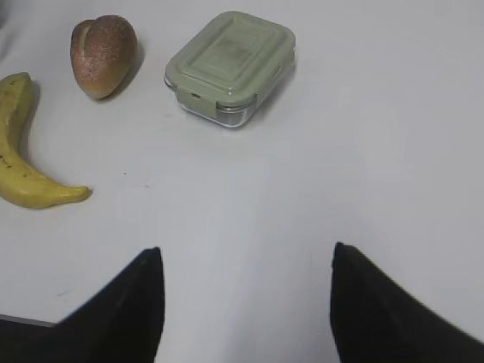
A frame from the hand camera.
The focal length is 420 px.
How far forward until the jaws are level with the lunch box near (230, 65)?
The lunch box near (230, 65): 345 mm.

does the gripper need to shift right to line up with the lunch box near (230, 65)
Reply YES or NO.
NO.

